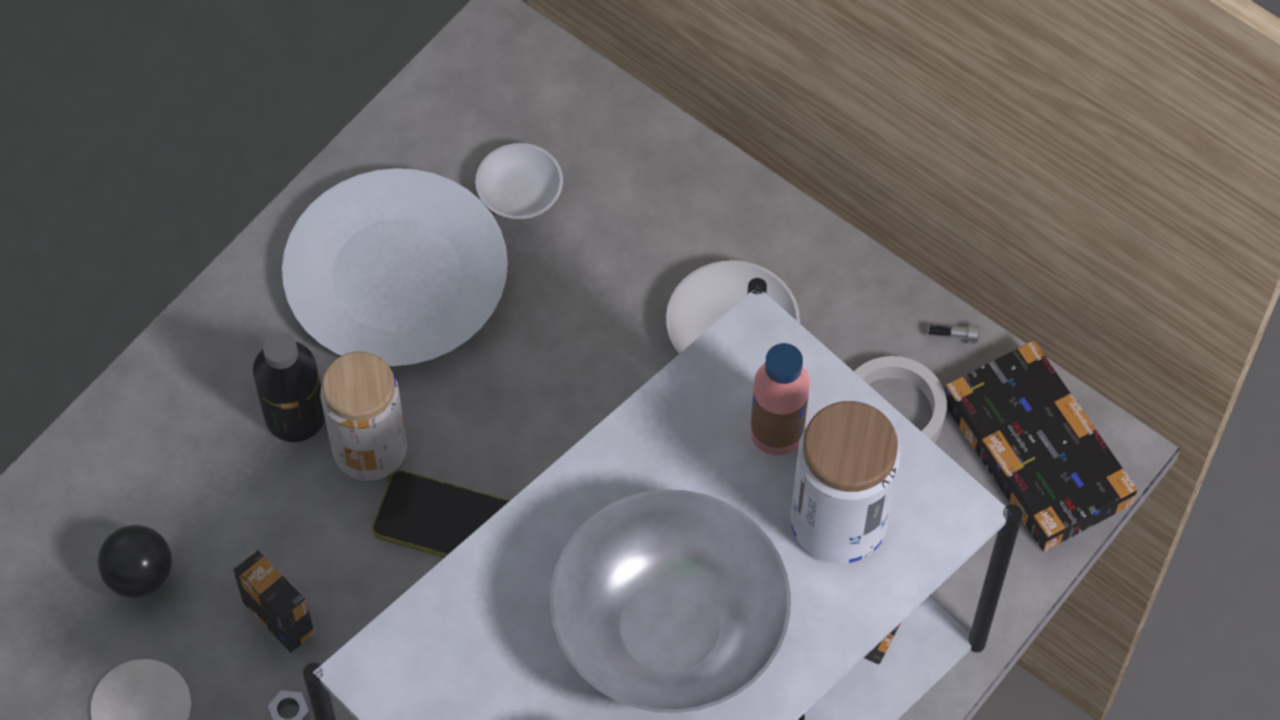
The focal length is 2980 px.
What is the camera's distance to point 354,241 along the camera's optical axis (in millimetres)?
2882

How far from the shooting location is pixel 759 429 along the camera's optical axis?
2.435m

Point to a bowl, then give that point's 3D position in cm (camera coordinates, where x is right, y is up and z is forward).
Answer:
(519, 181), at (-11.8, 17.5, 291.3)

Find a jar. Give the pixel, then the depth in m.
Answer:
(363, 416), 2.651 m

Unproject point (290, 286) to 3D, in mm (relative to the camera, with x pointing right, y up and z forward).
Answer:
(-333, 70, 2841)

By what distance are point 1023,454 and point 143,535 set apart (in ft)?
2.642

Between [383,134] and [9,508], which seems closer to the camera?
[9,508]

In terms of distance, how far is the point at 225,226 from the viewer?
3.889 meters

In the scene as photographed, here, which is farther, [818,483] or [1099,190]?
[1099,190]

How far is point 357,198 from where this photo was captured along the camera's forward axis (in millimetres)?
2892

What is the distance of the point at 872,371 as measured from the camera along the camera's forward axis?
2798 mm

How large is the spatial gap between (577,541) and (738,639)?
0.151 m

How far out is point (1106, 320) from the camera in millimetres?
2843

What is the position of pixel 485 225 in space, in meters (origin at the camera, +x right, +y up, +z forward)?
(-0.149, 0.130, 2.874)

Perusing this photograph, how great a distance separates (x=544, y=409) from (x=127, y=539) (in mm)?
409

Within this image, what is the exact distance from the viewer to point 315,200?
9.456 feet

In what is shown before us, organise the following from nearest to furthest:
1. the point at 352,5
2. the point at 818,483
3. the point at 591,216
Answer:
the point at 818,483
the point at 591,216
the point at 352,5

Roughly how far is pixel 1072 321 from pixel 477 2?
679 mm

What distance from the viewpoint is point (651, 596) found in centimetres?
240.2
